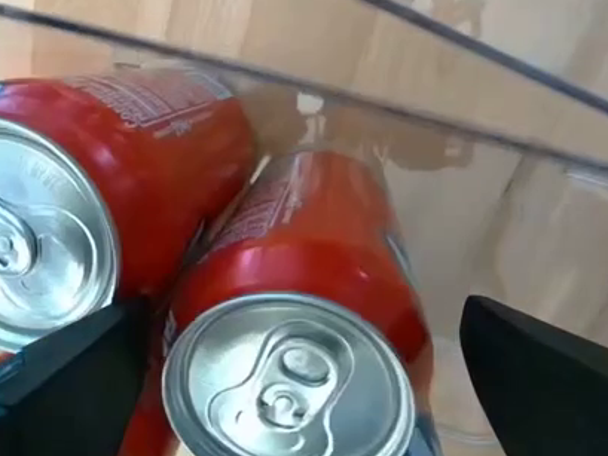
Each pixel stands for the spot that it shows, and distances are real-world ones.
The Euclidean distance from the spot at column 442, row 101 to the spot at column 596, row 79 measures 5.2 centimeters.
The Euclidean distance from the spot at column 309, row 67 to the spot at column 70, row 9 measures 10.0 centimeters.
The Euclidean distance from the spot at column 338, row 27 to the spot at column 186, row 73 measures 5.9 centimeters.
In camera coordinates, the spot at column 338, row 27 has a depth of 18.2 centimeters.
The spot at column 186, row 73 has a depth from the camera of 17.6 centimeters.
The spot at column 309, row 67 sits 18.8 centimeters from the camera.
